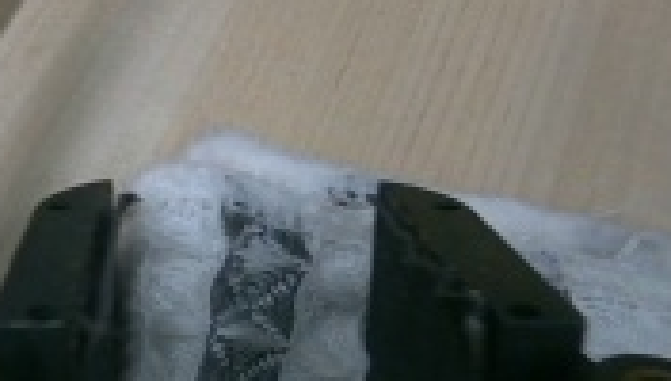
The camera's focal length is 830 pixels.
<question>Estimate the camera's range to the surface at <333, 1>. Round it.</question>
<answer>0.13 metres</answer>
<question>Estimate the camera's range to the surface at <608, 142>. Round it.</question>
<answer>0.14 metres</answer>
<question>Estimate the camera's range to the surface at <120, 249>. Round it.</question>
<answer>0.11 metres</answer>
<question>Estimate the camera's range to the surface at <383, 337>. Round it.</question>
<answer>0.10 metres</answer>
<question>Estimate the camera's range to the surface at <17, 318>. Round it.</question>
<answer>0.07 metres</answer>
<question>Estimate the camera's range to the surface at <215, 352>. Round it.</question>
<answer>0.10 metres</answer>
